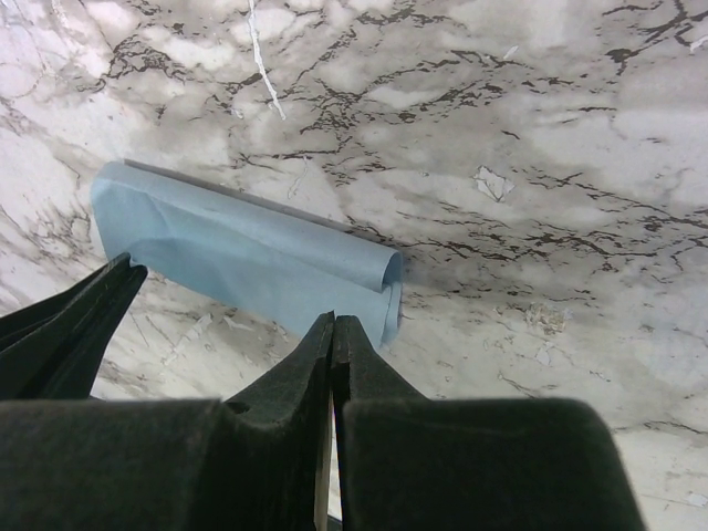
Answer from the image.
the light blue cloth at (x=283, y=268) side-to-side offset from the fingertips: 2 cm left
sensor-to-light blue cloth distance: 18 cm
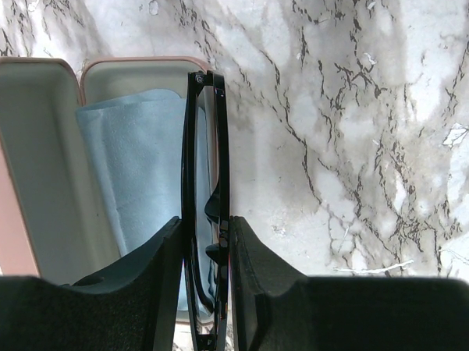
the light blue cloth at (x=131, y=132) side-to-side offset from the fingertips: 4 cm left
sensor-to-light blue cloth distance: 17 cm
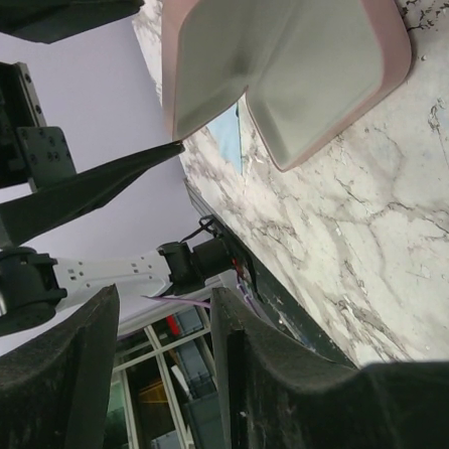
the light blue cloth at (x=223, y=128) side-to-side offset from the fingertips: 6 cm right
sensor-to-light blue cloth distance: 45 cm
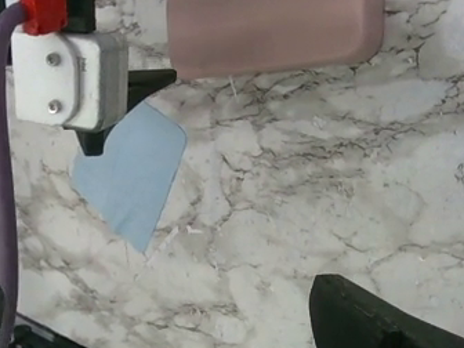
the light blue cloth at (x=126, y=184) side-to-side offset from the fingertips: 4 cm left
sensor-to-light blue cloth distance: 54 cm
